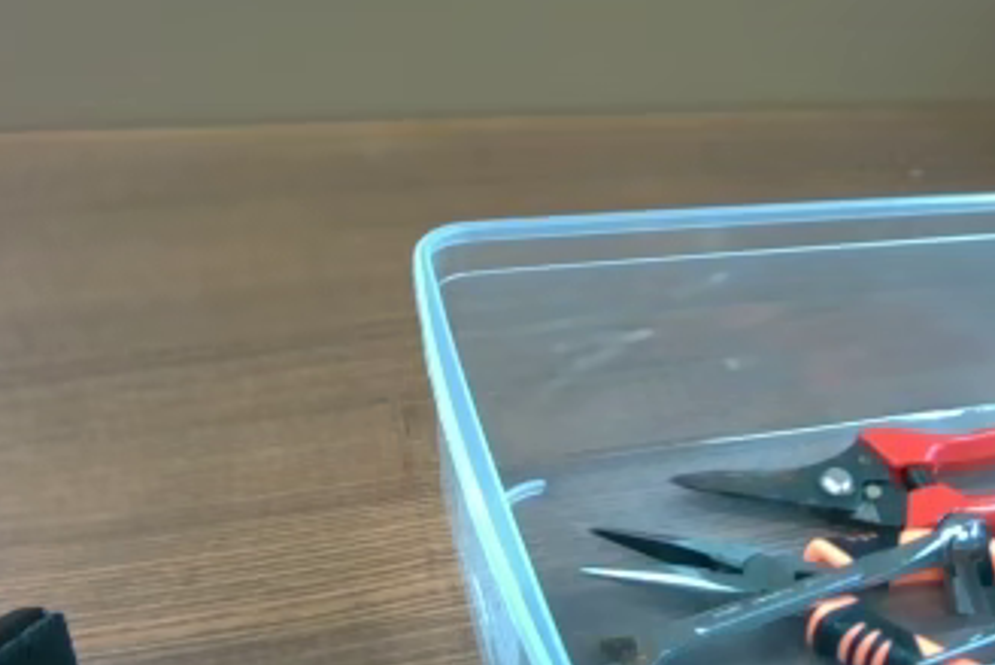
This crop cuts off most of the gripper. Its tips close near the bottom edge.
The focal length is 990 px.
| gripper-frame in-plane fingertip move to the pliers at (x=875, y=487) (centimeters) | 11.8 right, then 14.2 down |
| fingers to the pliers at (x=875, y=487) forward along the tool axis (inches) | 8.7 |
